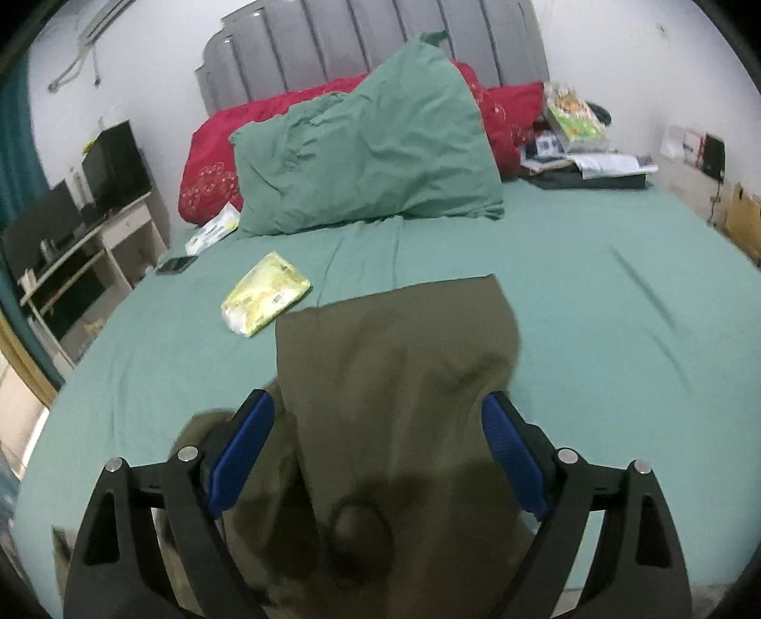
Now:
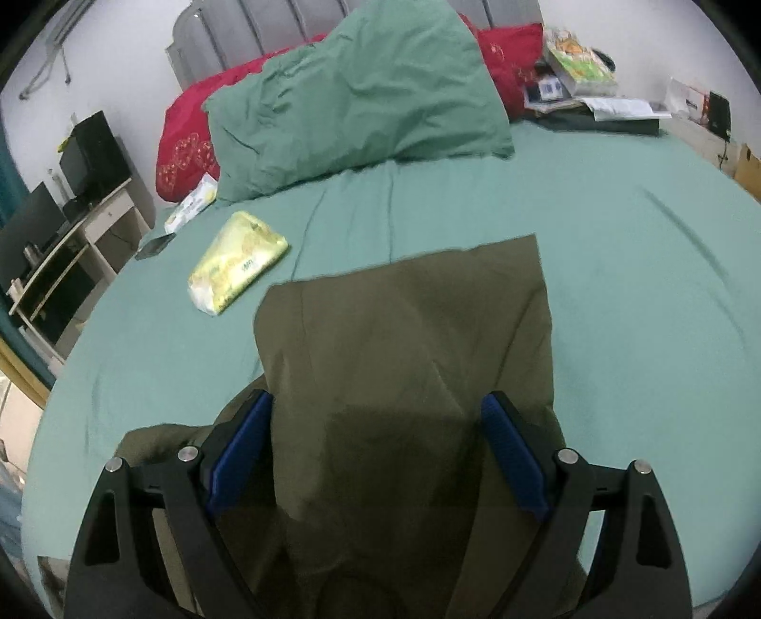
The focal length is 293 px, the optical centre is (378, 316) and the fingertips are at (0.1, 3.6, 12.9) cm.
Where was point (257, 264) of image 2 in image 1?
[285, 299]
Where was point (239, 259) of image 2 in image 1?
[269, 293]
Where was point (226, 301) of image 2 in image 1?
[258, 327]
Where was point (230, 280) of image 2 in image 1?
[261, 310]
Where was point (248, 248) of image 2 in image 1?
[277, 285]
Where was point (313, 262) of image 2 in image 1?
[330, 298]
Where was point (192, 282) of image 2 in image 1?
[227, 308]
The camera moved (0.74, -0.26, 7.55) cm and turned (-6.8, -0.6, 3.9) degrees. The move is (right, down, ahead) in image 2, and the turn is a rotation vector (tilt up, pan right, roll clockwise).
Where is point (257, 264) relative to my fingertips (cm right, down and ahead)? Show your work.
Same point in image 1: (285, 299)
Lens distortion: too large to triangulate
Estimated depth ≈ 28.3 cm
Right of the camera ≈ -12.6 cm
Down from the camera ≈ -5.4 cm
Offset = (right, down, depth) - fingertips = (-12.6, -5.4, 28.3) - (0.1, 3.6, 12.9) = (-12.7, -9.0, 15.4) cm
If I closed now, would that point be between the fingertips? no
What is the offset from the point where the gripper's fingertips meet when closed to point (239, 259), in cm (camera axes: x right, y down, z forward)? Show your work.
Same point in image 1: (269, 293)
Lens distortion: too large to triangulate
Estimated depth ≈ 28.2 cm
Right of the camera ≈ -14.7 cm
Down from the camera ≈ -6.0 cm
Offset = (right, down, depth) - fingertips = (-14.7, -6.0, 28.2) - (0.1, 3.6, 12.9) = (-14.8, -9.6, 15.3) cm
If I closed now, would that point be between the fingertips? no
